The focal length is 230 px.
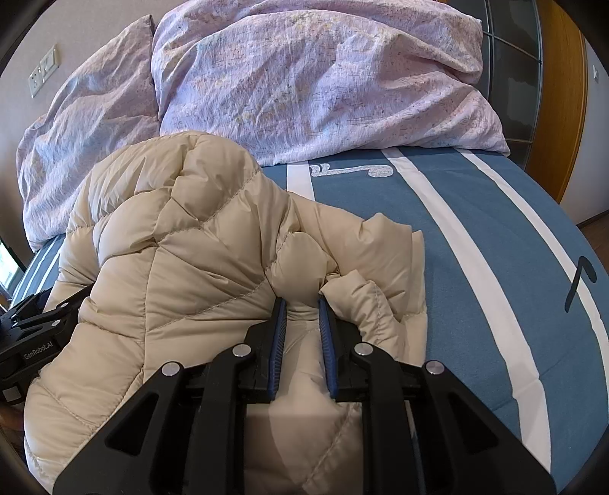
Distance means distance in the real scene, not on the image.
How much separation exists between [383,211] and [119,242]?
20.8cm

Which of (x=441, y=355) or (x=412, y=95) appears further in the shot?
(x=412, y=95)

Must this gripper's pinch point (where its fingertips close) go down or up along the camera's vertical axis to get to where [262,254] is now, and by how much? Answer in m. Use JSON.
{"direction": "up", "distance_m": 0.033}

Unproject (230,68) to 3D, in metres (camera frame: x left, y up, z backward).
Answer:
(0.095, 0.234, -0.230)

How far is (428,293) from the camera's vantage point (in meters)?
0.145

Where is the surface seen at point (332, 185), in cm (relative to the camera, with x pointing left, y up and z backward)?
(-3.2, 6.9, -25.2)

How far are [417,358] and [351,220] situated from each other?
7.7 centimetres

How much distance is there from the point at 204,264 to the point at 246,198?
39mm

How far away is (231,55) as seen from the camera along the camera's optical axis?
218 mm

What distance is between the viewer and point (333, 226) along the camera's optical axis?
0.120 m

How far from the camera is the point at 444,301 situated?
138 mm

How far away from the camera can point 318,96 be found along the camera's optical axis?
251 mm

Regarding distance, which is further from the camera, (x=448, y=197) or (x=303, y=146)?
(x=303, y=146)

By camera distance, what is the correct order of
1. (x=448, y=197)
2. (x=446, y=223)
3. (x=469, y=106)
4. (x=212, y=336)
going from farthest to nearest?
1. (x=469, y=106)
2. (x=448, y=197)
3. (x=446, y=223)
4. (x=212, y=336)

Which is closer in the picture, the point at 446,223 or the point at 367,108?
the point at 446,223

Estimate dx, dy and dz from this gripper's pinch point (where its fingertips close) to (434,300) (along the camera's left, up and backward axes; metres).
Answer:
(-0.088, 0.000, -0.011)

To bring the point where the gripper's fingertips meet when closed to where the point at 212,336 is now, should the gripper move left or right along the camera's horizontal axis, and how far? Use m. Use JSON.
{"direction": "left", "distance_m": 0.042}

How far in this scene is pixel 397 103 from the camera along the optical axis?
24.3cm

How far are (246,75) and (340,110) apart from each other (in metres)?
0.128

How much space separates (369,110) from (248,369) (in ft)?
0.993

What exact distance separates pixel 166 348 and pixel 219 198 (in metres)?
0.076

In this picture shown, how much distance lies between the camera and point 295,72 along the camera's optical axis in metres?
0.229

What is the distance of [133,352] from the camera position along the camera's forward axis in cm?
7.8

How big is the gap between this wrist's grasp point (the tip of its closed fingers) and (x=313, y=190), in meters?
0.155

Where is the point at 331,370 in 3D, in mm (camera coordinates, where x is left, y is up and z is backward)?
(-9, -40, -69)

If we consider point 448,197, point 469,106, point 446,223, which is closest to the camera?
point 446,223

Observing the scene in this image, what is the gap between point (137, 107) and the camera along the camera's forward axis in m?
0.288
